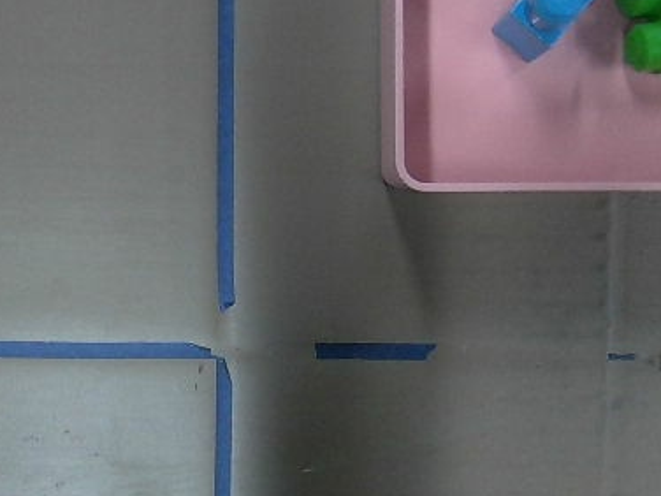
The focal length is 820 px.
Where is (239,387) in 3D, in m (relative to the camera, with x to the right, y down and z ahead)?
(-0.056, 0.086, 0.497)

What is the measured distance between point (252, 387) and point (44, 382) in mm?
127

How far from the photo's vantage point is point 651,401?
1.713 ft

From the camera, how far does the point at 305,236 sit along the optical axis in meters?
0.50

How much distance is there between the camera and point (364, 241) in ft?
1.65

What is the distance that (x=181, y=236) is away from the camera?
49.3cm

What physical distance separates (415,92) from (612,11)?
0.13 metres

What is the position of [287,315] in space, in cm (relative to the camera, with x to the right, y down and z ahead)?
(-2.7, 4.2, 49.9)

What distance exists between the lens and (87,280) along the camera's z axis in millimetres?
487

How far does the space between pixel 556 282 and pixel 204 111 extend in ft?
0.79

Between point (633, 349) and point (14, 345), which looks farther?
point (633, 349)

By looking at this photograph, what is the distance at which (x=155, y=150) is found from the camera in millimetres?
491

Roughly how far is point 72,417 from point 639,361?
1.158 ft

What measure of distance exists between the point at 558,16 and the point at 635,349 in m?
0.21

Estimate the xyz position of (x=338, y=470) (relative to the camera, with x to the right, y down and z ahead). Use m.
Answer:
(0.005, 0.138, 0.503)

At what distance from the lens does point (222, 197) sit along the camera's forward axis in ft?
1.62

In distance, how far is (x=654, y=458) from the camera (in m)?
0.52

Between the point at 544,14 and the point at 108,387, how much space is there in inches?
12.96

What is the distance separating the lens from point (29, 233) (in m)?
0.48
